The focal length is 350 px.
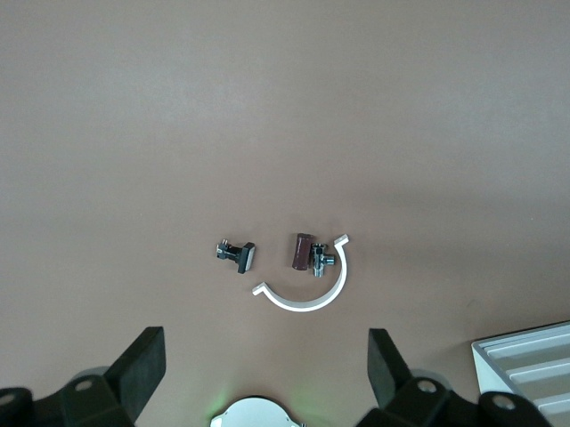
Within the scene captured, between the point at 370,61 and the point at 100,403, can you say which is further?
the point at 370,61

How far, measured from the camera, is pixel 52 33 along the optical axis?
1.838 feet

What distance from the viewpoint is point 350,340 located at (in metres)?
0.666

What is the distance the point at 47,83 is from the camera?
0.578m

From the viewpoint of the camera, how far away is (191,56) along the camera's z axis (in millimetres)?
561

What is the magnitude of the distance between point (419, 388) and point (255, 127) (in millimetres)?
528

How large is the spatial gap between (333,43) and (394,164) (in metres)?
0.221

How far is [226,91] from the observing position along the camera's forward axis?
1.872 feet

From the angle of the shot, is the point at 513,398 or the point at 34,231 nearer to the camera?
the point at 513,398

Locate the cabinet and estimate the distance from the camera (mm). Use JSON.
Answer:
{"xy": [525, 365], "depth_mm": 583}

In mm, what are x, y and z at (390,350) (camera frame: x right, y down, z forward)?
(39, 51, 131)

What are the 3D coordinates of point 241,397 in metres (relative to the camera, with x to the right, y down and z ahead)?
(-0.094, 0.370, 0.704)

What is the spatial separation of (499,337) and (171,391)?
656mm

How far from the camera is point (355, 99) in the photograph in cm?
56.6

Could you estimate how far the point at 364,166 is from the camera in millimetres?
590

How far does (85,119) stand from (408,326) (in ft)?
2.273

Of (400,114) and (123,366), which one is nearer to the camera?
(123,366)

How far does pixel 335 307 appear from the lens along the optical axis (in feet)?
2.136
